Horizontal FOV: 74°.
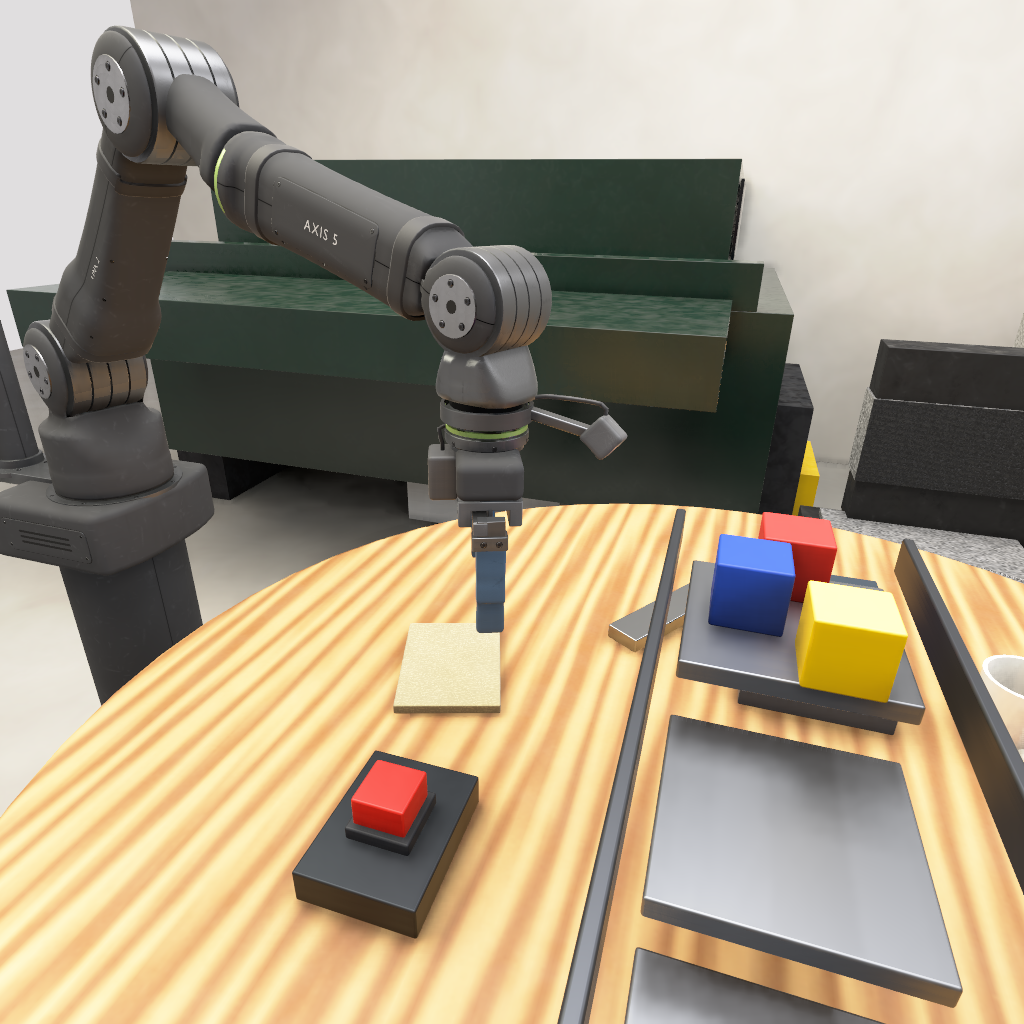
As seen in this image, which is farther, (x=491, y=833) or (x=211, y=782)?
(x=211, y=782)

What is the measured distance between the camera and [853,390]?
3.384 m

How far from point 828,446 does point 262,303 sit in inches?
114.76

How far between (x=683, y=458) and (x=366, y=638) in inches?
60.88

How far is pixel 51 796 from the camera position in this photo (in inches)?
23.37

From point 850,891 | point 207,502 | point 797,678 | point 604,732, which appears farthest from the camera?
point 207,502

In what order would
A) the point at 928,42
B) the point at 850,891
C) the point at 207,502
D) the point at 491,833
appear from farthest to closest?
the point at 928,42 → the point at 207,502 → the point at 491,833 → the point at 850,891

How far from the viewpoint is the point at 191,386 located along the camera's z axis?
8.602 ft

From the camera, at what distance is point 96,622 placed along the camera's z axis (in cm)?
98.5

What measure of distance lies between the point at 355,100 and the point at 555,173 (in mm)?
2014

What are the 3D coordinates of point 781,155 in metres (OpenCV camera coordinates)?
(1.230, -1.628, 3.087)

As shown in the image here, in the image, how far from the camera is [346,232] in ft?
1.628

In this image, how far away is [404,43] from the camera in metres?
3.378

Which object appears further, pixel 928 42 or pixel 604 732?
pixel 928 42

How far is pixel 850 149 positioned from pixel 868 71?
29.3cm

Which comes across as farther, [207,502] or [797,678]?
[207,502]

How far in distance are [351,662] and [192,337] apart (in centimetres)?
136.0

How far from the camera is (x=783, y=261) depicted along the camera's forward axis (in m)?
3.253

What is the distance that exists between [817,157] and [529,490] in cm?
213.0

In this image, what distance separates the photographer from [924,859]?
0.354m

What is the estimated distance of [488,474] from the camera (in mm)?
470

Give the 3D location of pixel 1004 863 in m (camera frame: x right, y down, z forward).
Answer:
(0.397, 0.284, 0.546)

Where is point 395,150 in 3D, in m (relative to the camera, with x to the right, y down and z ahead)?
(-0.620, -1.923, 3.597)
